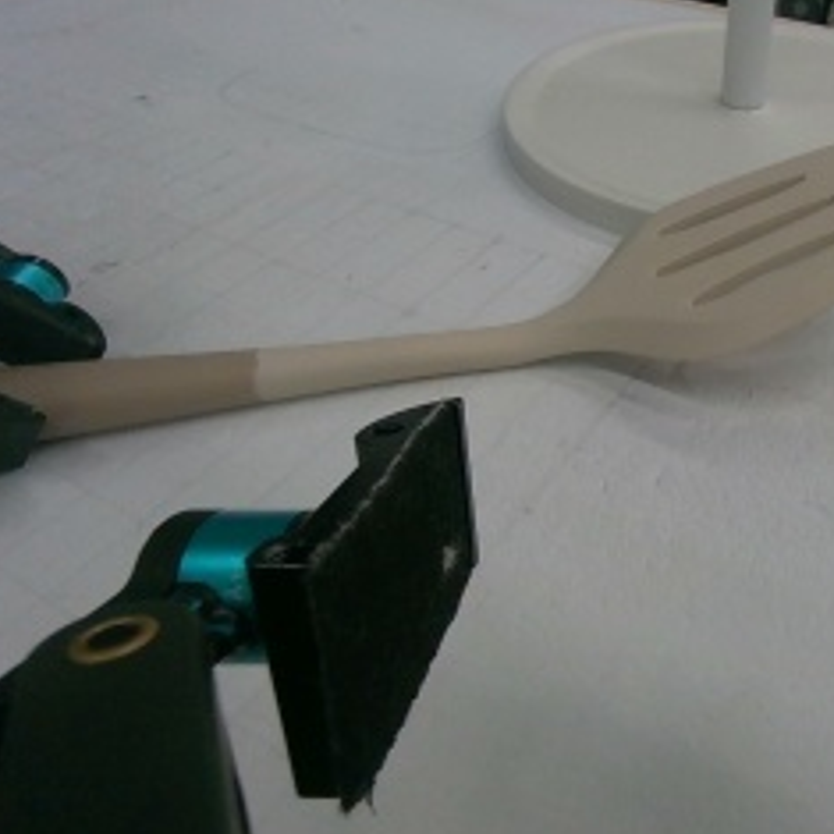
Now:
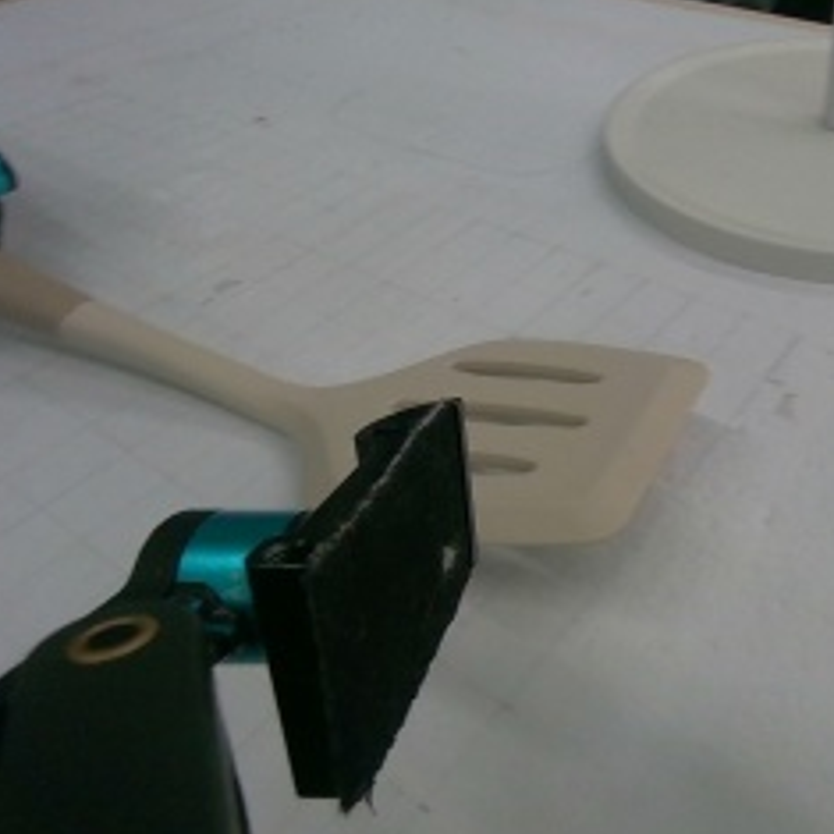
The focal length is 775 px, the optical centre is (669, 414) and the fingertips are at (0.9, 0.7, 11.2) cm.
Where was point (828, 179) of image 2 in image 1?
[726, 154]
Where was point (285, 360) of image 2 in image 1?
[169, 339]
